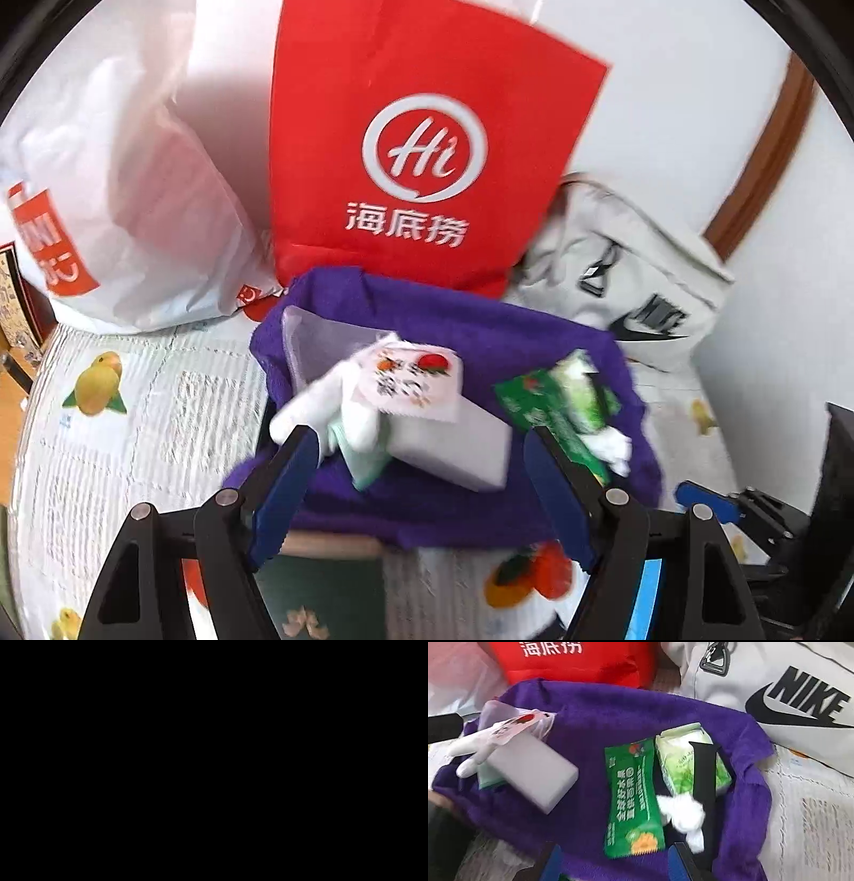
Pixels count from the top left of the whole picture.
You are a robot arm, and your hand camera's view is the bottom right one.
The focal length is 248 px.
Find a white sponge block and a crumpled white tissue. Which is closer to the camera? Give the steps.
White sponge block: at (533, 772), depth ≈ 22.4 cm
Crumpled white tissue: at (682, 813), depth ≈ 18.6 cm
Comparison: 18.6 < 22.4
Answer: crumpled white tissue
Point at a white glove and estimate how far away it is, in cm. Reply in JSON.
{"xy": [468, 748], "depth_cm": 25.2}
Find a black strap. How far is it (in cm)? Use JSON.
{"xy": [702, 776], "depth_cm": 21.4}
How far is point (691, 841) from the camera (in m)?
0.185
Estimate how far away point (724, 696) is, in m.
0.243
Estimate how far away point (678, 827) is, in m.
0.188
